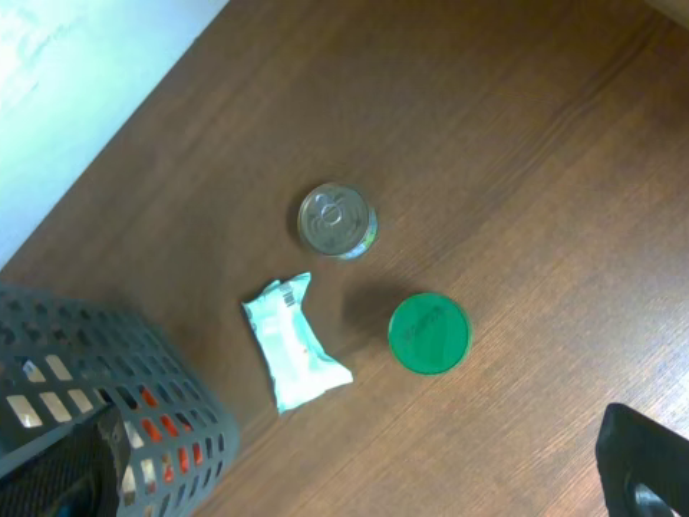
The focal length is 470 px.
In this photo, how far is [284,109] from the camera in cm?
53.5

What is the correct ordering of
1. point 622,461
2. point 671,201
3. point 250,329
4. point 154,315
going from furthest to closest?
point 154,315 > point 250,329 > point 671,201 > point 622,461

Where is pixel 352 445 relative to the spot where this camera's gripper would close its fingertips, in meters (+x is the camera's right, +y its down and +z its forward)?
(0.004, 0.151, 0.366)

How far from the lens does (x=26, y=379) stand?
0.311m

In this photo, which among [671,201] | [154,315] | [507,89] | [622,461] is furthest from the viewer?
[154,315]

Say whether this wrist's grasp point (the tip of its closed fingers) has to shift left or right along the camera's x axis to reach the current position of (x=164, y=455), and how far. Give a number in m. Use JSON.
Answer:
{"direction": "left", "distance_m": 0.143}

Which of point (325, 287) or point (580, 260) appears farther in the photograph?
point (325, 287)

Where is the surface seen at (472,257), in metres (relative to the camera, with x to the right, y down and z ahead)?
(0.126, -0.001, 0.450)

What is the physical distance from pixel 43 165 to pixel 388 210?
42.0cm

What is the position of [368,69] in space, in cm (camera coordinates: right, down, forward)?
(2.7, -20.8, 51.1)

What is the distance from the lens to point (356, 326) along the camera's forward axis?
47.6 cm

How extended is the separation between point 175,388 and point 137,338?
0.072 m

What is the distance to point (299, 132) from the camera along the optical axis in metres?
0.526

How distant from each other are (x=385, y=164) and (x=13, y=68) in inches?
15.17

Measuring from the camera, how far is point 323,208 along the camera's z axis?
468 millimetres

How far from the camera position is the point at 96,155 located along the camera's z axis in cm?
61.0

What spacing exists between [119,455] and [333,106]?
471mm

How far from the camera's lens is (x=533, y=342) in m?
0.422

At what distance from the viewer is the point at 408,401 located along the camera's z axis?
0.450 m

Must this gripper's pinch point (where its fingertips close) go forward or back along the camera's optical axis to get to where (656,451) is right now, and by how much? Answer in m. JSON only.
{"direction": "back", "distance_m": 0.021}

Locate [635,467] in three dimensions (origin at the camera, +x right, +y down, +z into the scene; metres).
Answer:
(0.052, 0.037, 0.080)

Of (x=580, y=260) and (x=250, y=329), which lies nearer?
(x=580, y=260)

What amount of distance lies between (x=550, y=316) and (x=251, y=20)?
47.9 cm

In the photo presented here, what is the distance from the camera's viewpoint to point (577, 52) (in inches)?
17.51

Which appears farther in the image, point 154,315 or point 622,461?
point 154,315

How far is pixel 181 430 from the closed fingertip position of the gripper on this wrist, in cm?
35.9

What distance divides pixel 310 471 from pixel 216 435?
102mm
